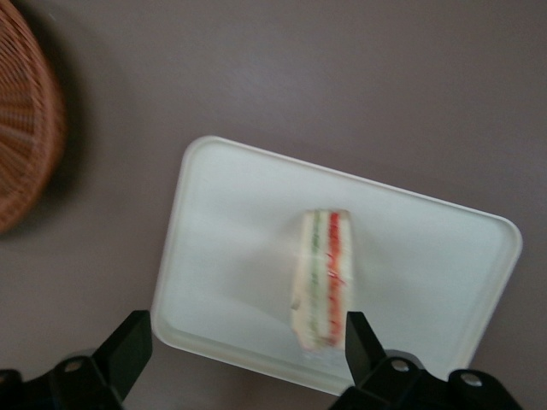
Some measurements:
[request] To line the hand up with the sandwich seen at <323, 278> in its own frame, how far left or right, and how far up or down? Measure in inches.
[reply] 2.5 in to the right / 2.0 in down
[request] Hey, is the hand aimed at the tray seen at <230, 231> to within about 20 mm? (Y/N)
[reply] N
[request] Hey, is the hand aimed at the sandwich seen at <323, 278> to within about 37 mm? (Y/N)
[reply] N
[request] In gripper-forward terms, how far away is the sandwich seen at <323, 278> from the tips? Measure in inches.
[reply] about 6.9 in
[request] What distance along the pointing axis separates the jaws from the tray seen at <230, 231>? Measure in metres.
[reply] about 0.225 m
